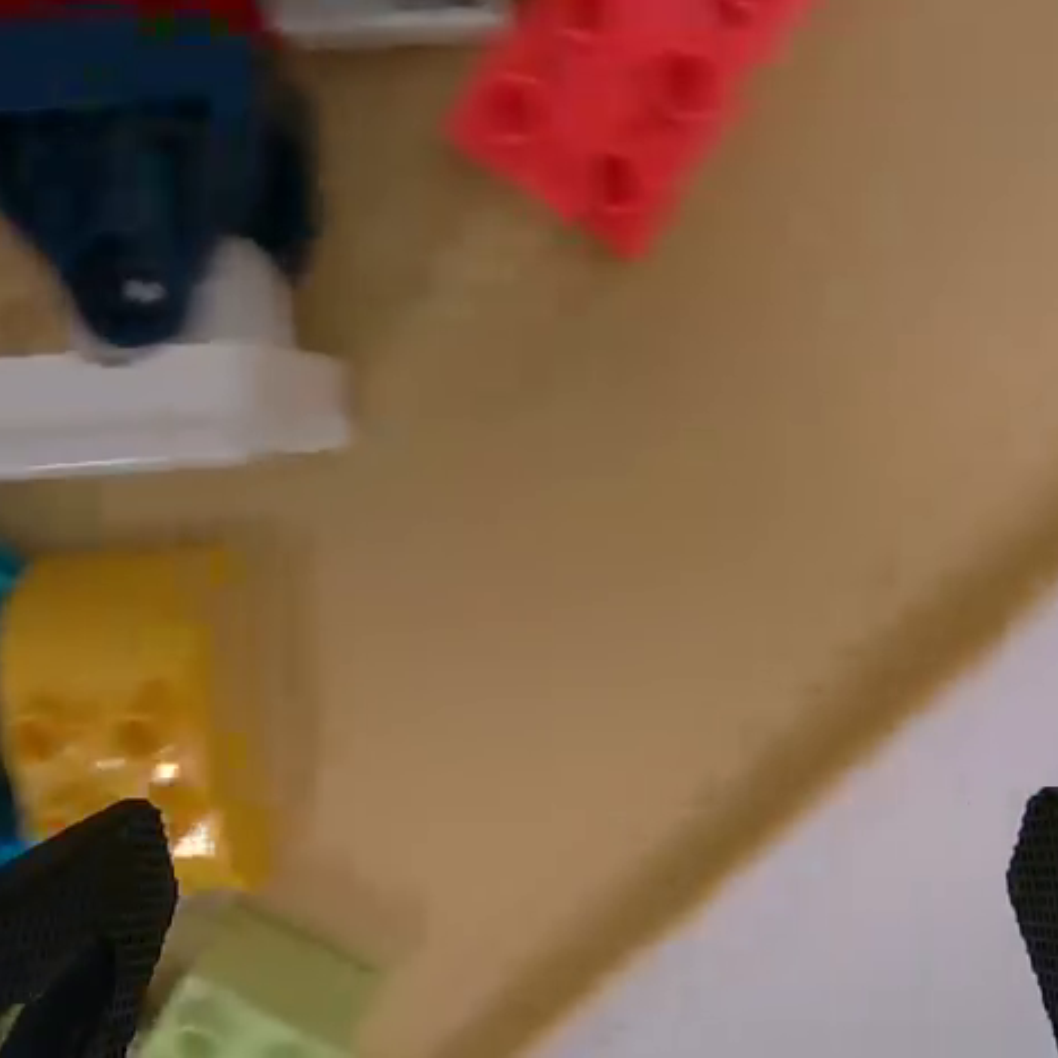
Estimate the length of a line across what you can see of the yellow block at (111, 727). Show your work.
True size ≈ 3.5 cm
Opposite edges: (4, 743), (216, 712)
Size in the image = √((216 − 4)² + (743 − 712)²) = 214 px
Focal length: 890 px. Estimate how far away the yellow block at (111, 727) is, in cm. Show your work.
Depth = focal length × true size ÷ size in the image = 890 × 3.5 ÷ 214 = 14.6 cm
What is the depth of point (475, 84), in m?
0.12
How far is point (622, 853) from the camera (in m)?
0.17
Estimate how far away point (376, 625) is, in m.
0.15
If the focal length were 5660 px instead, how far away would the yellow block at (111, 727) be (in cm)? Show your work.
Depth = focal length × true size ÷ size in the image = 5660 × 3.5 ÷ 214 = 92.6 cm
